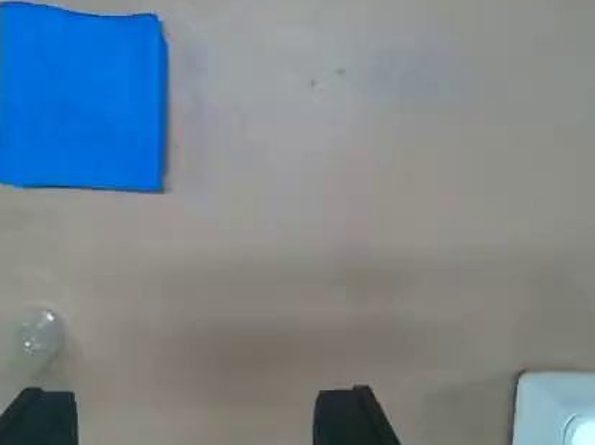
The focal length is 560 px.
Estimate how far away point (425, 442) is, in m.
0.634
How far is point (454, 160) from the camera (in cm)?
59.5
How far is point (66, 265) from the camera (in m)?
0.638
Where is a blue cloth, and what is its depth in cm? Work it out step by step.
Location: (81, 77)
Endpoints: (76, 185), (84, 13)
Span in the image = √((84 − 76)² + (185 − 13)²) = 172 px
Real span ≈ 17.9 cm
Distance = focal length × real span ÷ span in the image = 560 × 17.9 ÷ 172 = 58.3 cm
